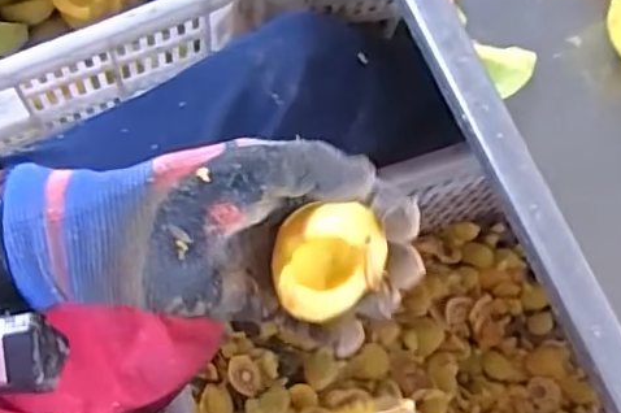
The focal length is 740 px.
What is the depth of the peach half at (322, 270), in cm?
35.0
